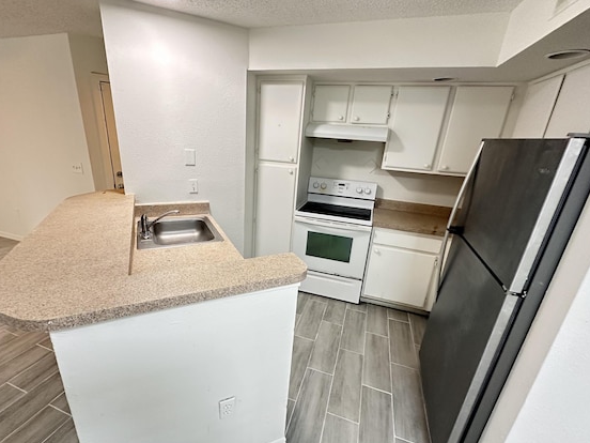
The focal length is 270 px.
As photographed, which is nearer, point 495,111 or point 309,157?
point 495,111

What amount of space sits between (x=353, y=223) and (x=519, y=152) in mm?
1400

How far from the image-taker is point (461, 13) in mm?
1788

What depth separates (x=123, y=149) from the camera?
192 cm

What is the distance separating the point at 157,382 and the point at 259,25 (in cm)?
237

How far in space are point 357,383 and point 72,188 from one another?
3393mm

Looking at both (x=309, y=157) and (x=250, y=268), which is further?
(x=309, y=157)

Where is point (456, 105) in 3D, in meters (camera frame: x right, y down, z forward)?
(1.32, -0.95, 2.35)

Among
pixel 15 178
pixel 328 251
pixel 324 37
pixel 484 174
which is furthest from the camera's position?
pixel 15 178

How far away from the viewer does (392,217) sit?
2616 millimetres

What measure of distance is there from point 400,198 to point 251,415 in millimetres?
2445

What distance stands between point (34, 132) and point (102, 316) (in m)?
3.35

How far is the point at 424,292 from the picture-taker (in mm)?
2453

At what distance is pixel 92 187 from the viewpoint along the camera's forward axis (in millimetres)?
2758

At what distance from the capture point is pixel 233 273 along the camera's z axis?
980 mm

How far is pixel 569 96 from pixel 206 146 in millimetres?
2330

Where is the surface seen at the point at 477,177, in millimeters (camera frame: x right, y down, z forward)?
(959, -230, 1509)

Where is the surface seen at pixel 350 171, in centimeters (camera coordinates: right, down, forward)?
(58, -53, 297)

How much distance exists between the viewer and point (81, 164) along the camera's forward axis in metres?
2.72

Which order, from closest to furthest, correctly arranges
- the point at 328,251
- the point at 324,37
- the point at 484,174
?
the point at 484,174 → the point at 324,37 → the point at 328,251

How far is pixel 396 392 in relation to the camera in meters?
1.76

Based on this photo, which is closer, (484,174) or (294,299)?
(294,299)

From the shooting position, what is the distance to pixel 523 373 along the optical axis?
1.01m
